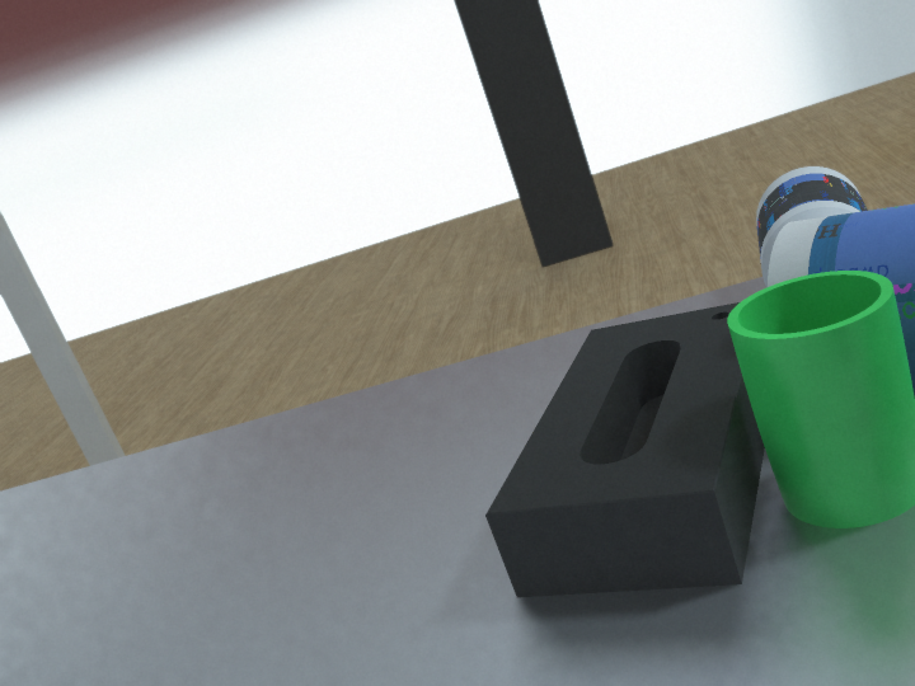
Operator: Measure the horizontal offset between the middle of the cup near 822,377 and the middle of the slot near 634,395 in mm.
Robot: 76
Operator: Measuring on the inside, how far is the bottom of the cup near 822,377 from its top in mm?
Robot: 62
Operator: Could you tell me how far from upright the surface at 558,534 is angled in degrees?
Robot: 0
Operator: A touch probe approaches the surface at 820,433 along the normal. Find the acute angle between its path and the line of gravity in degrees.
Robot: 88
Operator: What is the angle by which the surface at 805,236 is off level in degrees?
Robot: 16
